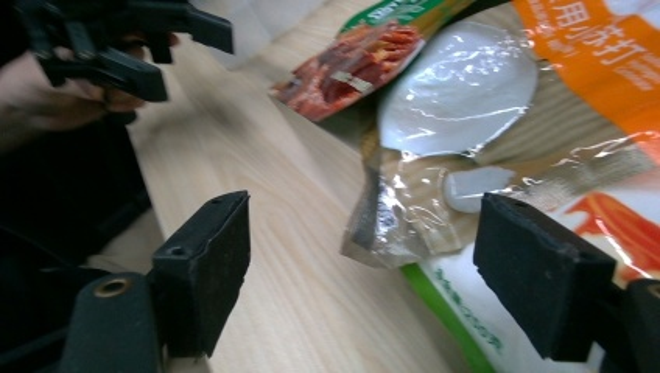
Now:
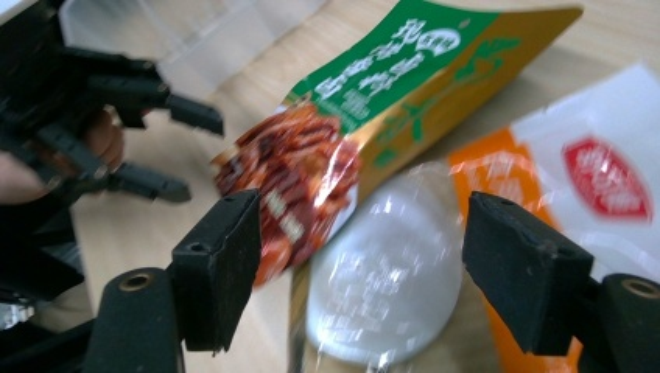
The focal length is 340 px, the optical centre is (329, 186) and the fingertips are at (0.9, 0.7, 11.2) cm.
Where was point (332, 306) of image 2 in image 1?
[409, 116]
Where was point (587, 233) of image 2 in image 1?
out of view
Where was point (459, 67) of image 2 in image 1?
out of view
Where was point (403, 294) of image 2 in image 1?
[485, 80]
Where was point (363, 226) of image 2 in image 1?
[431, 59]
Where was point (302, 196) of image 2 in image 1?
[367, 64]
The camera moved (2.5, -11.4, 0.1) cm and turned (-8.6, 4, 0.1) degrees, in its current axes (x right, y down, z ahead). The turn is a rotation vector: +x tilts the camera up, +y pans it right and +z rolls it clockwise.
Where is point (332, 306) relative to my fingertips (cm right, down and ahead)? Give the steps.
Match in image 1: (409, 116)
Lens distortion: small
With the camera's turn undone = (409, 116) rotated by (8.6, -4, -0.1) degrees = (387, 62)
Parallax in y = 62 - 306 = -244 px
Pixels from centre = 62 - 186 = -124 px
Depth = (focal length · move down - pixels from centre · move ahead) / parallax = (340 · (-11.4) - (-124) · 0.1) / (-244) = (-3876 - (-12.4)) / (-244) = -3863.6 / (-244) = 15.8 cm
Right of the camera = (x - centre x) · depth / focal length = (332 - 329) · 15.8 / 340 = 0.1 cm
Down from the camera = (y - centre y) · depth / focal length = (306 - 186) · 15.8 / 340 = 5.6 cm
From the fingertips = (right, down, depth) - fingertips = (0.1, 5.6, 15.8) - (0.9, 0.7, 11.2) = (-0.8, 4.9, 4.6) cm
If I closed now, would that point be between the fingertips? no
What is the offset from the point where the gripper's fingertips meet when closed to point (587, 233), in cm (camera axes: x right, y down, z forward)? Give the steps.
Match in image 1: out of view, so can't triangulate
Estimated depth ≈ 13.3 cm
Right of the camera = (x - centre x) · depth / focal length = (587 - 329) · 13.3 / 340 = 10.1 cm
Down from the camera = (y - centre y) · depth / focal length = (233 - 186) · 13.3 / 340 = 1.8 cm
From the fingertips = (right, down, depth) - fingertips = (10.1, 1.8, 13.3) - (0.9, 0.7, 11.2) = (9.2, 1.1, 2.1) cm
If I closed now, would that point be between the fingertips? no
